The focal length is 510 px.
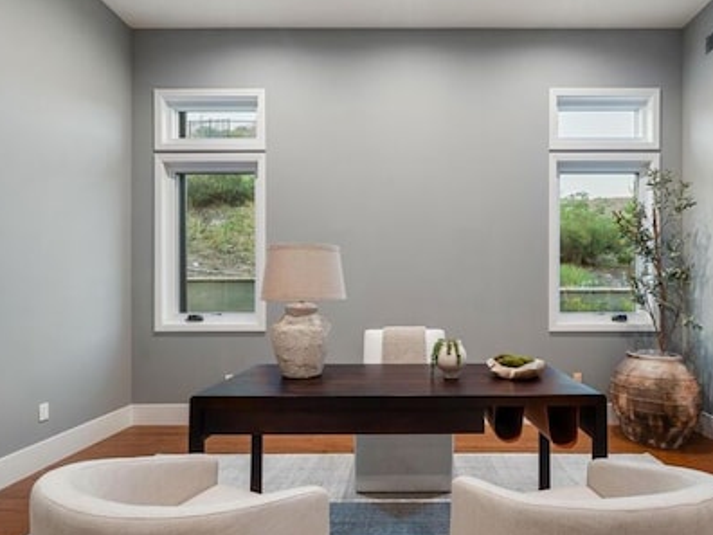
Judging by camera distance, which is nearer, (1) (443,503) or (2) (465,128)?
(1) (443,503)

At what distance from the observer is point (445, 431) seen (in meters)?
1.93

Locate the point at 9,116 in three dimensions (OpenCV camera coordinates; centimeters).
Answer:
(-197, -87, 321)

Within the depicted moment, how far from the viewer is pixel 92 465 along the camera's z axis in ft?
4.76

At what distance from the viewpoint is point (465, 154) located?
4177mm

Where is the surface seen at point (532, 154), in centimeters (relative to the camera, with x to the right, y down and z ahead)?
(147, -94, 413)

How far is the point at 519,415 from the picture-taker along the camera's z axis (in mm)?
1959

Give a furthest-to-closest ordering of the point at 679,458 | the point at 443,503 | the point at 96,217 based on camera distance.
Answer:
the point at 96,217 → the point at 679,458 → the point at 443,503

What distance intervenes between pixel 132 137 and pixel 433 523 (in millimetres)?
3801

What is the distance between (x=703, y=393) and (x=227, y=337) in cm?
377

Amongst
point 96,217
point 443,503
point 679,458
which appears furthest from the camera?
point 96,217

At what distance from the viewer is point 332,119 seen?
4289mm

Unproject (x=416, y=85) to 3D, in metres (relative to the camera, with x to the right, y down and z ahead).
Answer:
(0.52, -1.50, 4.23)

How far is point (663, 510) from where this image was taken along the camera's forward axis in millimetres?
966

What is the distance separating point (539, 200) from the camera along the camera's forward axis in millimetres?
4108

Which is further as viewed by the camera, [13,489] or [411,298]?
[411,298]

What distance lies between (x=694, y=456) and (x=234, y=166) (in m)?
4.08

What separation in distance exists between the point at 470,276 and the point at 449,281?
7.3 inches

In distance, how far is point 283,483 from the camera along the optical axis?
2.98 m

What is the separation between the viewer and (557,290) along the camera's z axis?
4.07m

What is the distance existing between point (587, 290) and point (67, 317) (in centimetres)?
397

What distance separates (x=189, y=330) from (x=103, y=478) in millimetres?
3003

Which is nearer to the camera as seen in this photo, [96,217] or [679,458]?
[679,458]
